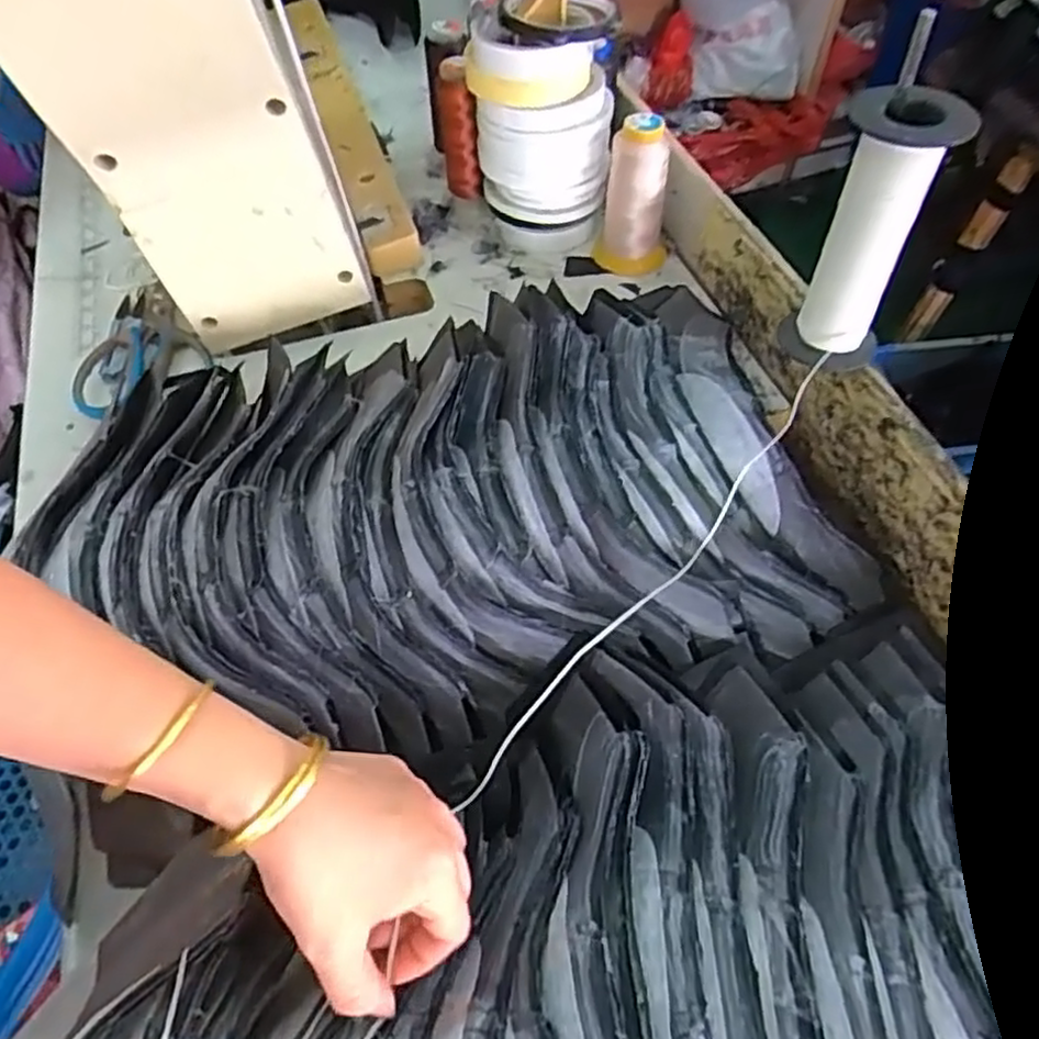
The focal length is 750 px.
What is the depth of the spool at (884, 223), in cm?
42.5
